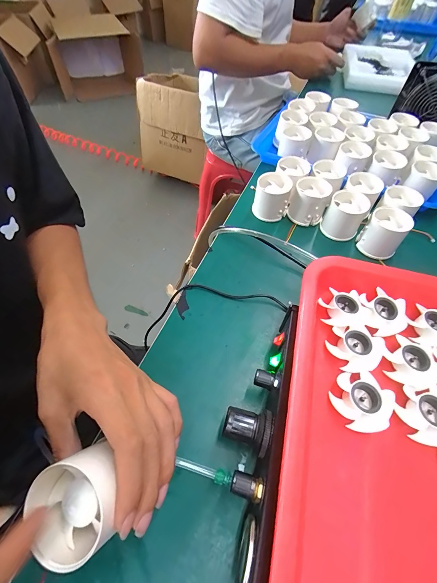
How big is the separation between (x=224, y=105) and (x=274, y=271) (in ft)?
2.361

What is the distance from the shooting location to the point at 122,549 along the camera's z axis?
219 millimetres

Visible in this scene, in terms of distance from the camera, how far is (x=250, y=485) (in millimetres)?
204

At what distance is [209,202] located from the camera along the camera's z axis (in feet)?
3.928

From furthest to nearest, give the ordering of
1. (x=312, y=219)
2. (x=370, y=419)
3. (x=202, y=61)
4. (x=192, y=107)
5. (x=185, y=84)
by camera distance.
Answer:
(x=185, y=84), (x=192, y=107), (x=202, y=61), (x=312, y=219), (x=370, y=419)

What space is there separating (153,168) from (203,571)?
5.605 ft

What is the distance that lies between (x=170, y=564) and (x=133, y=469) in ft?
0.411

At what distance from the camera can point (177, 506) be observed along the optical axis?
0.235 m

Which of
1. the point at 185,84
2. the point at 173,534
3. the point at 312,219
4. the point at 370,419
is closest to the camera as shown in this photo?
the point at 370,419

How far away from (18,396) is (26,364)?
30 mm

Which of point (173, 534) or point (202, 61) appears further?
point (202, 61)

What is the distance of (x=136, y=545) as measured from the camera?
0.726 ft

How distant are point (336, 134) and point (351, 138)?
0.095 ft

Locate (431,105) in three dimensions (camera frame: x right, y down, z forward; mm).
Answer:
(427, -374, 551)

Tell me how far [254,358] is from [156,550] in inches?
7.24

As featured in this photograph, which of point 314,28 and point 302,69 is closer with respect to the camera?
point 302,69

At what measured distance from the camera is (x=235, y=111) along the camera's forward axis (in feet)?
2.841

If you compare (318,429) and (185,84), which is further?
(185,84)

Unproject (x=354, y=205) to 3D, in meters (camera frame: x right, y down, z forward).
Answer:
(0.201, -0.126, 0.405)

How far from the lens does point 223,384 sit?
0.294 metres

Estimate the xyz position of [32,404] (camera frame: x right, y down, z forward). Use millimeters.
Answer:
(-183, 111, 270)

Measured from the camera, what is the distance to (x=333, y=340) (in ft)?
0.811

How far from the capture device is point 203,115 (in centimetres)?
94.1
